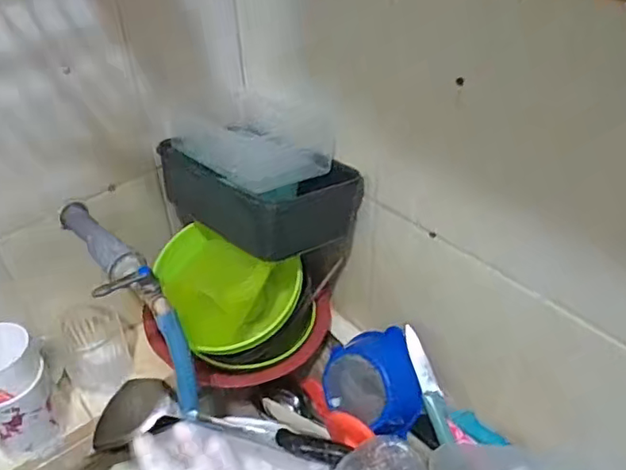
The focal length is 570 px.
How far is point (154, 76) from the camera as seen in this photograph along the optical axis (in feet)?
2.062

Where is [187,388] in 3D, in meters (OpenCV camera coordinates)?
(-0.121, 0.148, 0.544)

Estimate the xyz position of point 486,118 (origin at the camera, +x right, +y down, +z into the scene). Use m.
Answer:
(0.139, -0.093, 0.462)

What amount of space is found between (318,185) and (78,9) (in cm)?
30.1

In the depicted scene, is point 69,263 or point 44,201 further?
point 69,263

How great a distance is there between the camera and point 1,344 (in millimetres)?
585

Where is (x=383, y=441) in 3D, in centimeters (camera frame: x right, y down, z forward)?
(7.0, 20.5, 56.8)

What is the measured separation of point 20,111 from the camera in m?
0.554

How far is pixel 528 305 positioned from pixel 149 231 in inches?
18.13

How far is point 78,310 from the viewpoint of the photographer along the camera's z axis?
28.36 inches

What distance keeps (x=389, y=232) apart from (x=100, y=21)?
0.376 m

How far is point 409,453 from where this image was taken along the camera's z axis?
1.854ft

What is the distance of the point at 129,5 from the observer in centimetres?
57.7

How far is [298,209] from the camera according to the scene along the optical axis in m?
0.576

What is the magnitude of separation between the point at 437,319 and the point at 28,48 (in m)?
0.507

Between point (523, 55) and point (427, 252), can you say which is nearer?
point (523, 55)

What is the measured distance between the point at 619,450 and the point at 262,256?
1.254ft

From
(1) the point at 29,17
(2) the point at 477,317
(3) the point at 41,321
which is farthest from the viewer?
(3) the point at 41,321

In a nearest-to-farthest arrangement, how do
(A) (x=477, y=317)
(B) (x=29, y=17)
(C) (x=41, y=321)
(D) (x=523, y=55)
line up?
(D) (x=523, y=55) → (B) (x=29, y=17) → (A) (x=477, y=317) → (C) (x=41, y=321)

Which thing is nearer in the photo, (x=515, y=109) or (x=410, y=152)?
(x=515, y=109)

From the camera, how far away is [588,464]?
1.863 ft

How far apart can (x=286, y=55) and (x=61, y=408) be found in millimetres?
516

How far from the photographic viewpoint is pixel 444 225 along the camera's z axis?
0.563 m
